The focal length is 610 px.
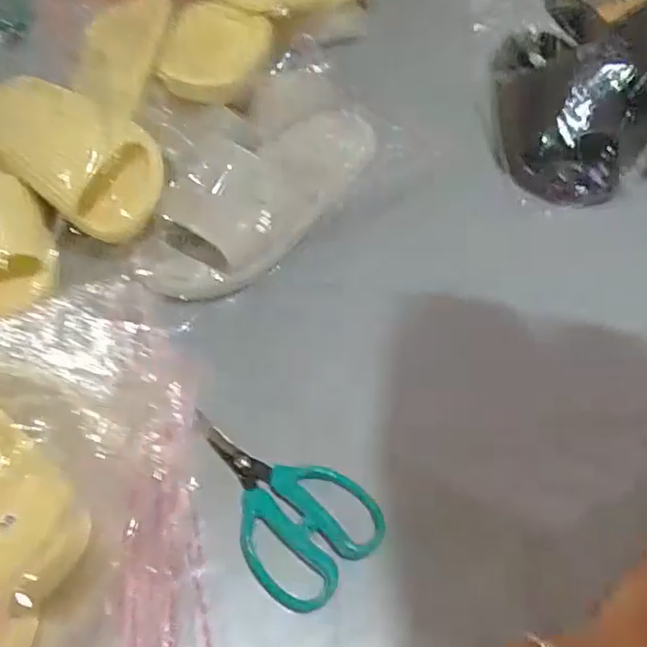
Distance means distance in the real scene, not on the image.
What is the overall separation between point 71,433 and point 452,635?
0.862ft

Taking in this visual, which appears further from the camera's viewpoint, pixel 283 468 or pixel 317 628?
pixel 283 468

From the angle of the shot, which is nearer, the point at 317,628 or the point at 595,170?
the point at 317,628

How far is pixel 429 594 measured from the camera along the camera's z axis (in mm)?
358

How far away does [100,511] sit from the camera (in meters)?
0.373

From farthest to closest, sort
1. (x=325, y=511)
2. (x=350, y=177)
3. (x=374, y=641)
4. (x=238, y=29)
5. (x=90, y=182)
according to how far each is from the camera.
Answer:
(x=238, y=29), (x=350, y=177), (x=90, y=182), (x=325, y=511), (x=374, y=641)

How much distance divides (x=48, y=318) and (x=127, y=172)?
15.0cm

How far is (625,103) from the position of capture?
561 mm

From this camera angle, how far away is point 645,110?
22.17 inches

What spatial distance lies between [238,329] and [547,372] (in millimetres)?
247

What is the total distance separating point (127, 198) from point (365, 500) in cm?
31.7

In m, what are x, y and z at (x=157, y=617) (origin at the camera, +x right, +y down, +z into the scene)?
(-0.096, 0.170, 0.351)

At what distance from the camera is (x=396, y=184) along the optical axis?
61.3cm

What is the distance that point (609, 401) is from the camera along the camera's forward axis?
0.451m

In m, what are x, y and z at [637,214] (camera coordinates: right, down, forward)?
(0.301, -0.104, 0.584)

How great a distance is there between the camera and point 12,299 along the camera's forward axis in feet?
1.651

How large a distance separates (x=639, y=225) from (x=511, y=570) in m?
0.378

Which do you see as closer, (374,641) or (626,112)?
(374,641)

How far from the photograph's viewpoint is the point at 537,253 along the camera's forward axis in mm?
607

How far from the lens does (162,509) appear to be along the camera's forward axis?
37.9cm

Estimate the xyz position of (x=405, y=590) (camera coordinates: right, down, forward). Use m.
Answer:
(0.048, 0.159, 0.361)

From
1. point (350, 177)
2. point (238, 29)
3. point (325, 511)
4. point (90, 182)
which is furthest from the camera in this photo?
point (238, 29)

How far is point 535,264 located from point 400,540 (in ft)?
1.116
